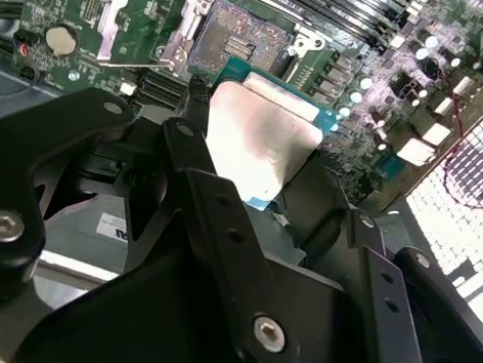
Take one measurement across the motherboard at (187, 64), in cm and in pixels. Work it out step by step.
Real size: about 32.8 cm
Edges: (16, 64), (480, 64)
Size in pixels = 480 - 16 = 464 px
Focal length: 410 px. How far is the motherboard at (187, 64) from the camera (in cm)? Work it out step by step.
Distance from the camera = focal length * real size / size in pixels = 410 * 32.8 / 464 = 29.0 cm
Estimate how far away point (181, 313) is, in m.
0.07
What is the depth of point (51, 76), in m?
0.30
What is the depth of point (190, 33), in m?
0.27
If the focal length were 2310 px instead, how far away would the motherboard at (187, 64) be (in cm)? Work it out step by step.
Distance from the camera = focal length * real size / size in pixels = 2310 * 32.8 / 464 = 163.3 cm
